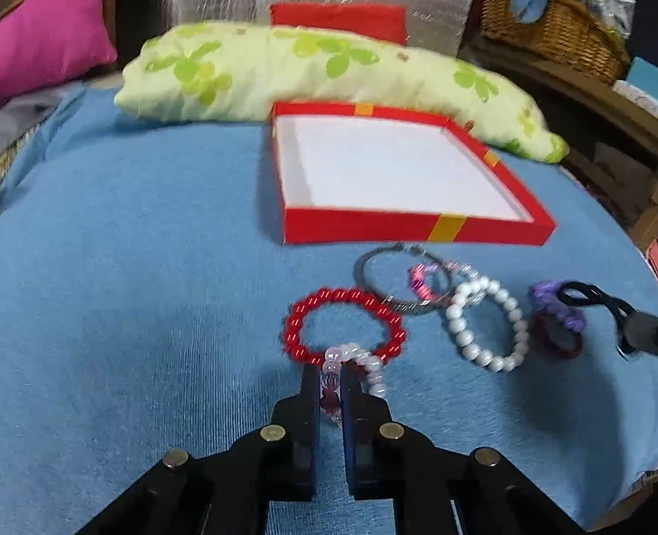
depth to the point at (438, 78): 386 mm
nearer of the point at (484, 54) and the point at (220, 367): the point at (220, 367)
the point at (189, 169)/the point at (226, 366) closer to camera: the point at (226, 366)
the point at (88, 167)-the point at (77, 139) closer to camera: the point at (88, 167)
